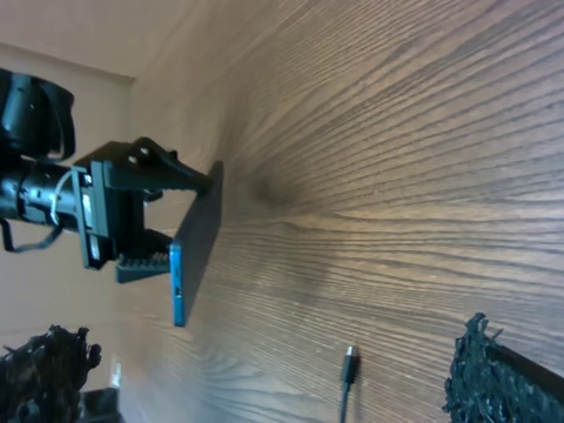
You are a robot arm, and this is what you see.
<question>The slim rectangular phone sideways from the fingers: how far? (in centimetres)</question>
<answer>5.8 centimetres left</answer>
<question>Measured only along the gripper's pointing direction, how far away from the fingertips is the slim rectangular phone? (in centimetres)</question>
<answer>16.1 centimetres</answer>
